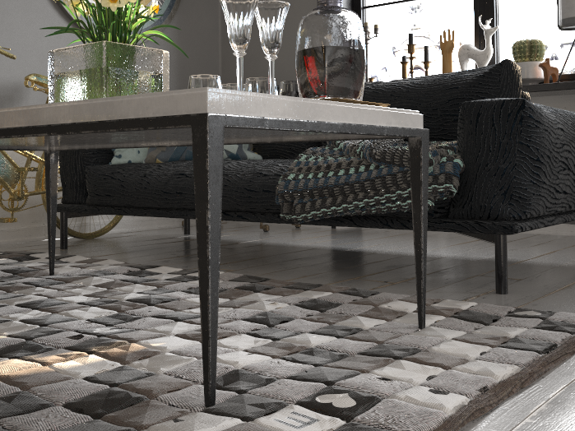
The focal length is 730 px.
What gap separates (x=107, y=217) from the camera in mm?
4323

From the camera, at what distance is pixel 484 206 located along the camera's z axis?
2.19 meters

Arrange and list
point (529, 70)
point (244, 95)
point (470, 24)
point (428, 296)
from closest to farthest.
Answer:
point (244, 95) → point (428, 296) → point (529, 70) → point (470, 24)

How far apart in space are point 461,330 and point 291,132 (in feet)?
1.92

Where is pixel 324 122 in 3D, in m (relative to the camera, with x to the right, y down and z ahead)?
(0.07, -0.17, 1.33)

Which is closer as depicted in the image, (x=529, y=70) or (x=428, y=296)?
(x=428, y=296)

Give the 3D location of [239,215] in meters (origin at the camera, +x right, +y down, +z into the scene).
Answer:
(-0.18, 0.00, 2.74)

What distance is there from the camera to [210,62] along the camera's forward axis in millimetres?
4966

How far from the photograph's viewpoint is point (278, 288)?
222 centimetres

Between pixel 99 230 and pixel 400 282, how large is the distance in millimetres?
2135

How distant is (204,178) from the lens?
3.61 ft

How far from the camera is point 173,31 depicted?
4677 mm

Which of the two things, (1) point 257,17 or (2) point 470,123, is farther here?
(2) point 470,123

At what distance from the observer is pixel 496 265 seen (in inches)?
86.5

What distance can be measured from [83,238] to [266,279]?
1883 millimetres

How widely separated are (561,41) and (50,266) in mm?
34738

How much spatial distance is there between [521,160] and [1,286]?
5.34 feet

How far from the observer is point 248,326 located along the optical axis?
1.71 metres

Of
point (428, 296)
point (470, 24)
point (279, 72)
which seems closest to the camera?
point (428, 296)

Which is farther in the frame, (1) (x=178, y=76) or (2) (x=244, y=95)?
(1) (x=178, y=76)

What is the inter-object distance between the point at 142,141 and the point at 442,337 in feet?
3.05

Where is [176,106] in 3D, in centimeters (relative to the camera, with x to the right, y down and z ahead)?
(-18, -17, 114)

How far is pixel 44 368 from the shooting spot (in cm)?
134
